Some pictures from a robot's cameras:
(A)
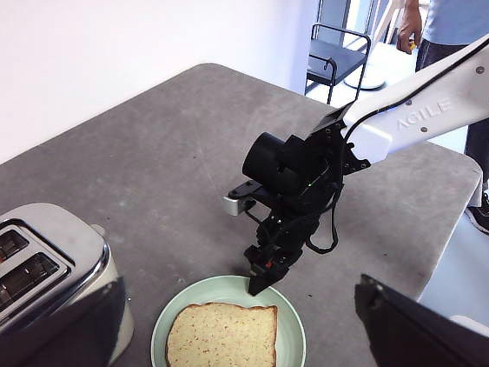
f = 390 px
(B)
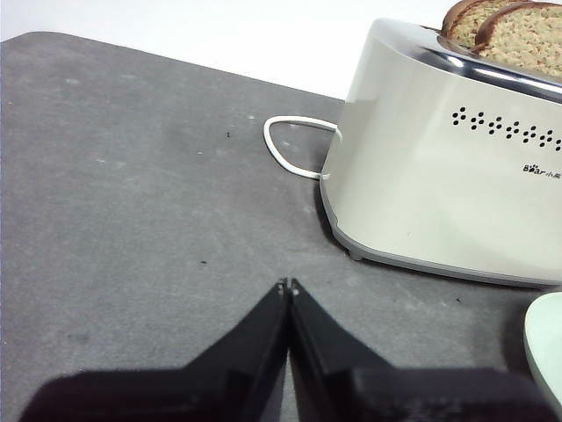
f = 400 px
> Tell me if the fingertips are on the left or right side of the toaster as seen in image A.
Right.
